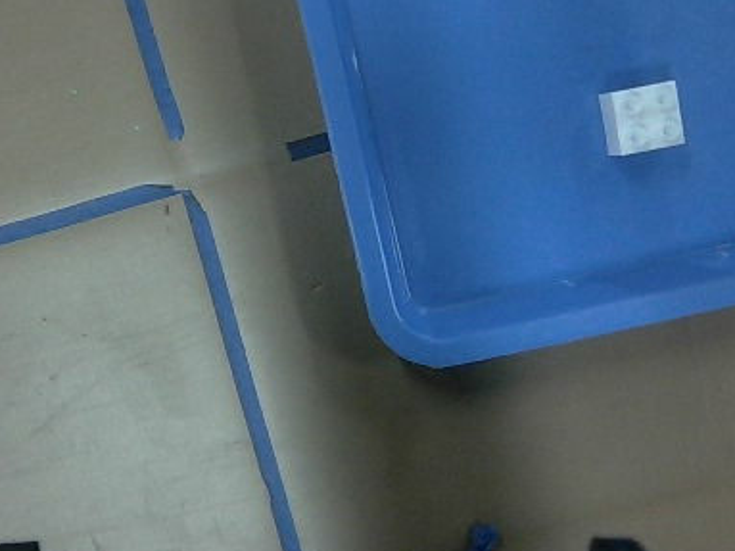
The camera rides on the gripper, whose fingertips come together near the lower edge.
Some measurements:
Query: Sideways, where's the block located at (x=643, y=121) compared to the fingertips? Round it.
Result: 18 cm right.
Query: What's the depth to the block located at (x=643, y=121)? Round it.
Result: Approx. 44 cm.
